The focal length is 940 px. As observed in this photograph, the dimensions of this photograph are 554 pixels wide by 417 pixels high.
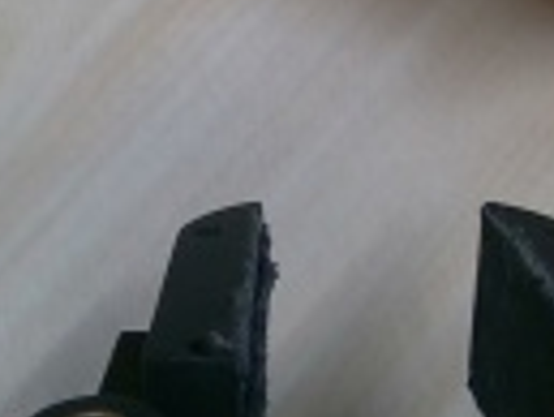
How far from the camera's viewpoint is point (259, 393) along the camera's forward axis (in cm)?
9.1

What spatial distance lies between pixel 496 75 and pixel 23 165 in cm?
7.6

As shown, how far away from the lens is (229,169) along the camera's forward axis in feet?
0.467

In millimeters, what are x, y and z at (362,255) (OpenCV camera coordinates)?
(13, 7, 137)

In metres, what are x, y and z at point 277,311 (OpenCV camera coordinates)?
(0.000, 0.015, 0.133)

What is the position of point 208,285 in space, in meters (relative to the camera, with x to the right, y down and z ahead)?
(-0.006, 0.007, 0.085)

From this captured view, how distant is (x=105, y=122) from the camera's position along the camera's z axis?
0.477 ft

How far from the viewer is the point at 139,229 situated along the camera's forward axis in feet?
0.452

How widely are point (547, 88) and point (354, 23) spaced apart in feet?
0.109

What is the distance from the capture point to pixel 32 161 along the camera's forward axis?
14.2 centimetres

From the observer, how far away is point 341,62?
151 mm

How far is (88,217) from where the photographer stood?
139 mm

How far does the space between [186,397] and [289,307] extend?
6.0 centimetres

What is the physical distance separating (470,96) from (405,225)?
0.026m

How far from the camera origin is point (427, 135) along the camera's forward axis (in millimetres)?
146

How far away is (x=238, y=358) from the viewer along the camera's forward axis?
75 millimetres
